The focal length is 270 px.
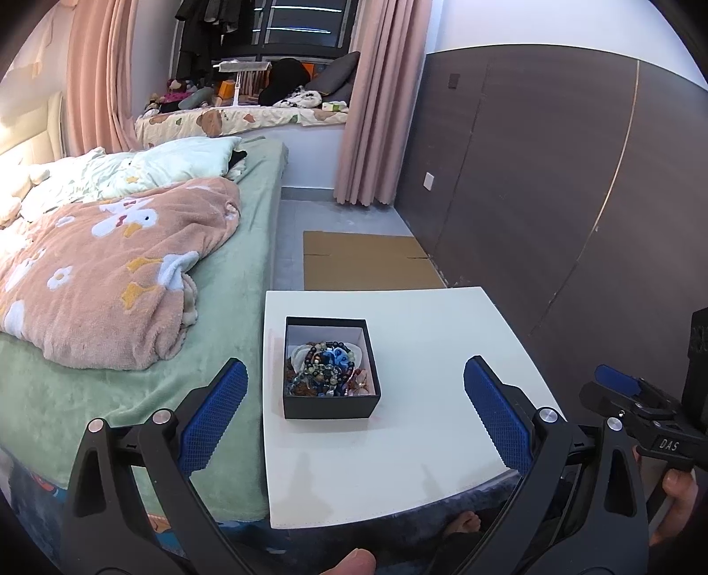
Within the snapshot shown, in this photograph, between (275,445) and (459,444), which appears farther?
(459,444)

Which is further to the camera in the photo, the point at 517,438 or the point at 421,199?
the point at 421,199

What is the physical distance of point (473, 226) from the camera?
1.098 m

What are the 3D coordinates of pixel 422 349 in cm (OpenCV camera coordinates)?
(10.8, 10.4, 41.0)

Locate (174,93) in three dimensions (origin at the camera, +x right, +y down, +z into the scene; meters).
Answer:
(-1.583, -1.674, 1.555)

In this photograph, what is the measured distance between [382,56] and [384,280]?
4.350 feet

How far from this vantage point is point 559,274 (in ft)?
2.161

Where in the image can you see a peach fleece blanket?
(111,283)

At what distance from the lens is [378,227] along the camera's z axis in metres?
1.708

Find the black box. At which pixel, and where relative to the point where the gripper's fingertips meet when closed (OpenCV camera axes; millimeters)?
(328,404), offset (-27, 95, 141)

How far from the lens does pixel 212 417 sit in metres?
0.076

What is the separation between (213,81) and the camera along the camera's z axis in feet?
5.467

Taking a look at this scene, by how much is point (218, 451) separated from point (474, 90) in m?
1.506

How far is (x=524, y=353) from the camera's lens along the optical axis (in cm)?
41.7

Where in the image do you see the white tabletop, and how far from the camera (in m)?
[425,459], 0.268 m

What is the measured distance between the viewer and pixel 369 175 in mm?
1686

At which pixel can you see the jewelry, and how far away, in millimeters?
(326,365), 326 millimeters

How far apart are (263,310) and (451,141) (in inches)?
50.15

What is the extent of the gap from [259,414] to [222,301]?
0.698 feet

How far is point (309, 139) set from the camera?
1.603m

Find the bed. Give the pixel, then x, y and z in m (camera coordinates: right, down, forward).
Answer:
(248,274), at (-0.201, -0.018, 0.493)

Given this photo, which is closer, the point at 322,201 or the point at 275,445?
the point at 275,445
